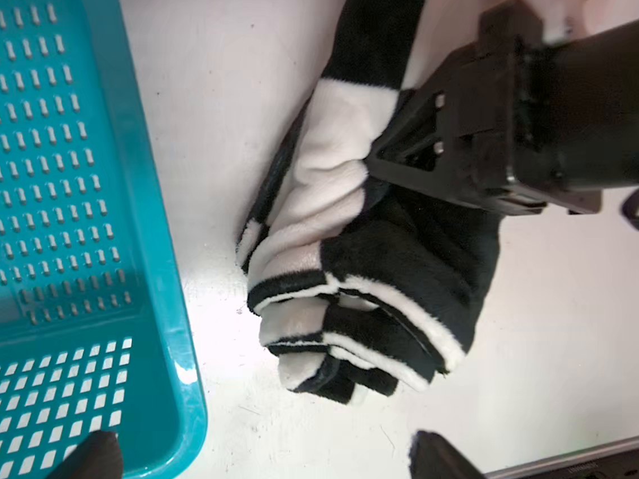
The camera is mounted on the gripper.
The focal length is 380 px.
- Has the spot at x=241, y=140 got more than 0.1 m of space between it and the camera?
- yes
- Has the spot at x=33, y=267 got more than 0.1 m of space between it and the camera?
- yes
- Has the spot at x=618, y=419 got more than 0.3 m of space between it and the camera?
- yes
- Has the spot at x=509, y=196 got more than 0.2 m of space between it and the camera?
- no
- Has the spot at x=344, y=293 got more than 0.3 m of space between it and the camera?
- no
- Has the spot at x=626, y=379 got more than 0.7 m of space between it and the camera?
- no
